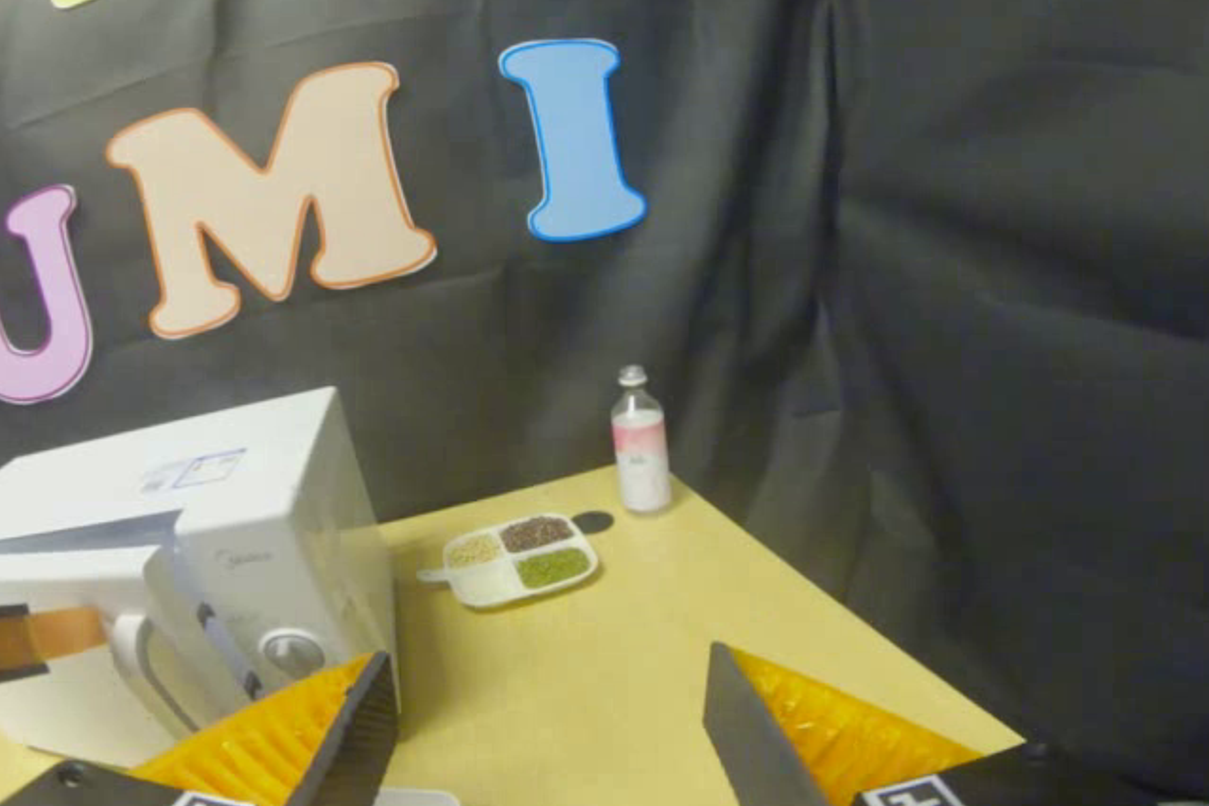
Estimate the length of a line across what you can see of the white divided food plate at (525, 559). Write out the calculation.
Actual size ≈ 17.8 cm
Opposite edges: (431, 582), (587, 541)
Size in the image = √((587 - 431)² + (582 - 541)²) = 161 px
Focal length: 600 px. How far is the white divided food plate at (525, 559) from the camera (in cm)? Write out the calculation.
Depth = focal length × actual size / size in the image = 600 × 17.8 / 161 = 66.3 cm
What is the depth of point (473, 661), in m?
0.501
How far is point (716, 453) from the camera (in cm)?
88.0
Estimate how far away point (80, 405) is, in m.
0.638
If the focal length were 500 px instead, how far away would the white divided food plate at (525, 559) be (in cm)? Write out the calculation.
Depth = focal length × actual size / size in the image = 500 × 17.8 / 161 = 55.3 cm
